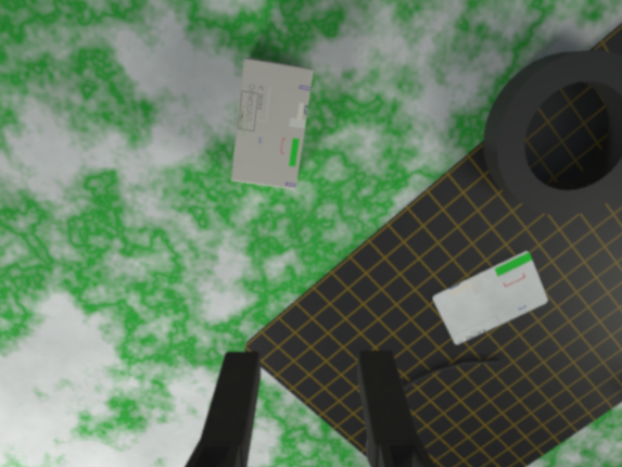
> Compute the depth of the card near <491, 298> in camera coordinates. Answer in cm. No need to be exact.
39 cm
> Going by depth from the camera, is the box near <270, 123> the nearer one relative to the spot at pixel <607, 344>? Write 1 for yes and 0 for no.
1
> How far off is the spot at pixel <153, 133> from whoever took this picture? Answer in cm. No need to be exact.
33 cm
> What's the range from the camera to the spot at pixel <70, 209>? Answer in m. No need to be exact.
0.35 m
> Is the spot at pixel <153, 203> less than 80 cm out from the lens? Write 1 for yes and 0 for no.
1
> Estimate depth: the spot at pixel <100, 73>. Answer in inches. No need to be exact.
12 in
